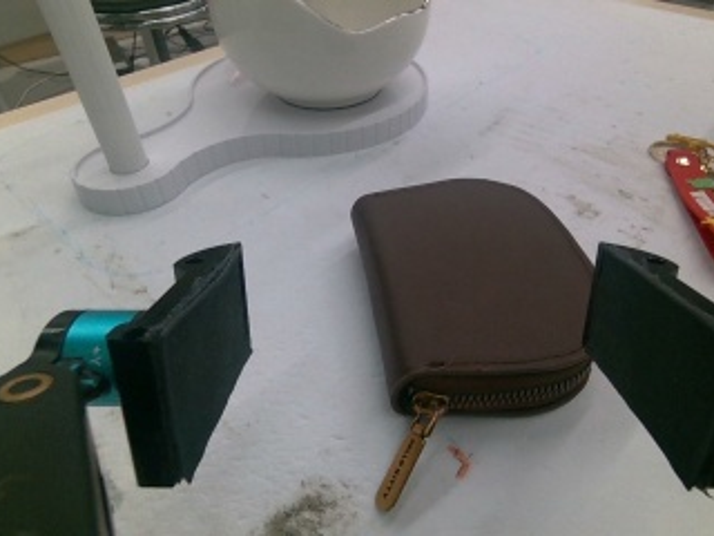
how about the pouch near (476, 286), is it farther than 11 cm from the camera yes
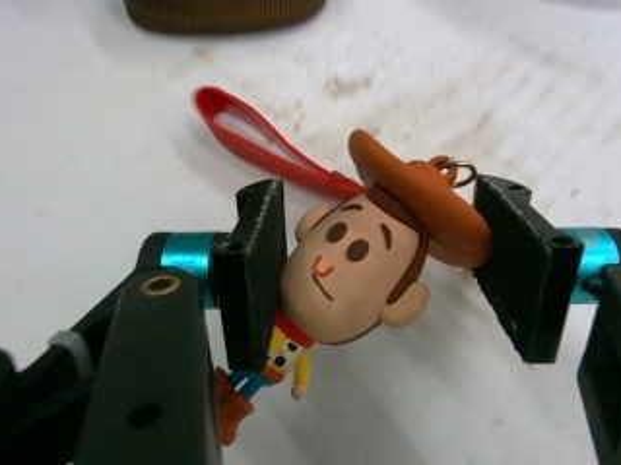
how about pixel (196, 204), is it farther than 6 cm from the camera yes
